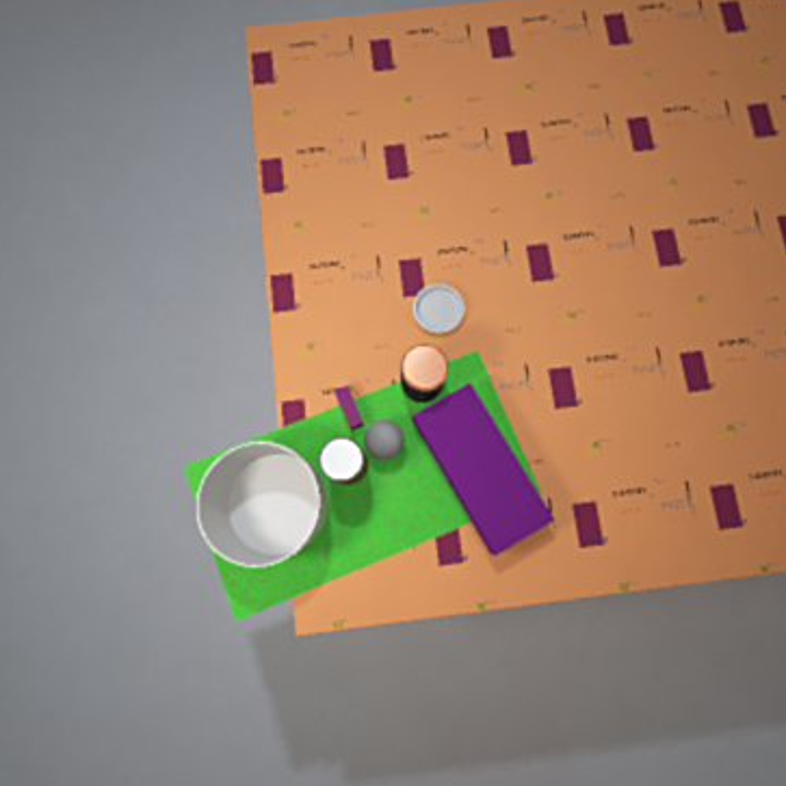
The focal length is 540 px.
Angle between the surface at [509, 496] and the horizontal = 0 deg
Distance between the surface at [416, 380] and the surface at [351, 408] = 14 centimetres
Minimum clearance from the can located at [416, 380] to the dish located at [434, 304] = 5 centimetres
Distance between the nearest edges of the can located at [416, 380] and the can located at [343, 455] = 12 centimetres
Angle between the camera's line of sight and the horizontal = 78 deg
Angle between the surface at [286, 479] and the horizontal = 0 deg
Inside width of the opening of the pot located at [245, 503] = 17 centimetres
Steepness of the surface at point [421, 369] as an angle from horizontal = 0 deg
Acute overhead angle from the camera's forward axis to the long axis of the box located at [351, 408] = 19 deg
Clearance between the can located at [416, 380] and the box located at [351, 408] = 8 centimetres
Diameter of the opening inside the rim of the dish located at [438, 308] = 8 centimetres
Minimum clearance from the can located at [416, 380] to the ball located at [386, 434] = 5 centimetres
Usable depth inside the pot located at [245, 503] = 12 centimetres
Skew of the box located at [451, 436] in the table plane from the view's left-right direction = 60 deg
